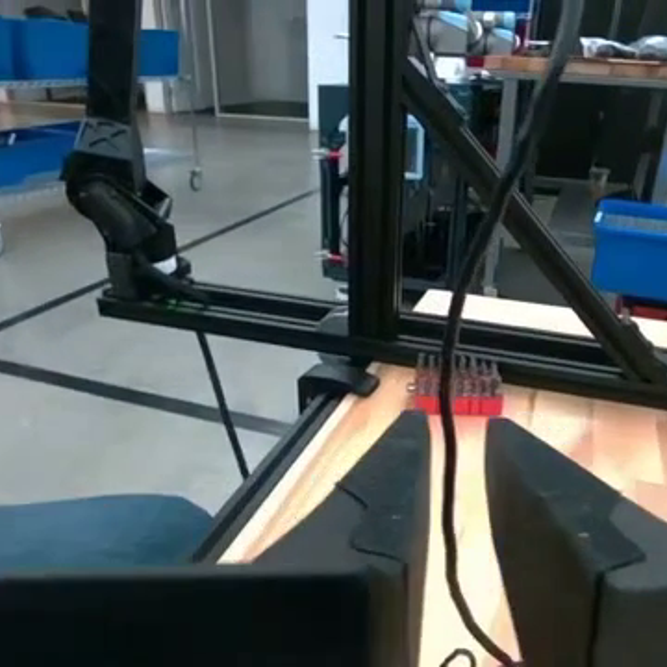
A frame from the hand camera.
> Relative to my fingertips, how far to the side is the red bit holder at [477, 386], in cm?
4.3 centimeters to the right.
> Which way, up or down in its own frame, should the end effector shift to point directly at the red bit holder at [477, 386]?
Down.
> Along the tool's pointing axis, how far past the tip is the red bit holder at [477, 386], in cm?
Approx. 30.7 centimeters.
